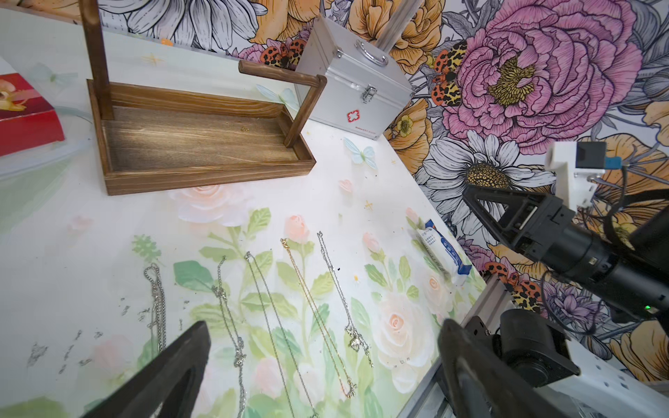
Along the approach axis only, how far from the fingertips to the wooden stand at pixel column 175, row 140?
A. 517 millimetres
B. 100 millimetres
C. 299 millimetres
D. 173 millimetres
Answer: C
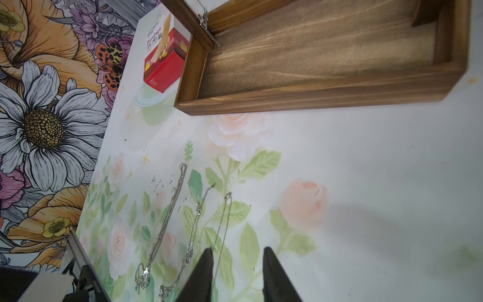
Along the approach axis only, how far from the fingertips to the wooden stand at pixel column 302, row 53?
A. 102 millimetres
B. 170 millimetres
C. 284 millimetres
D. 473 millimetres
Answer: B
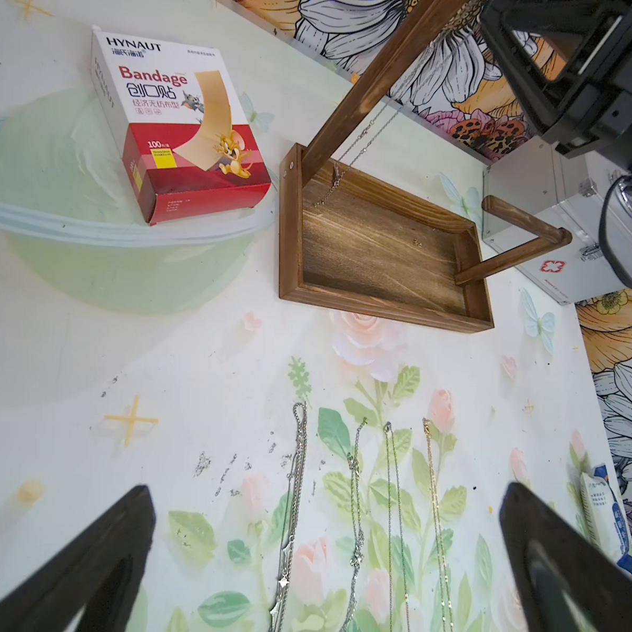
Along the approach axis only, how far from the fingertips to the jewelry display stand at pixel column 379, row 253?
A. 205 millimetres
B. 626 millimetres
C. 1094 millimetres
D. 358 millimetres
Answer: D
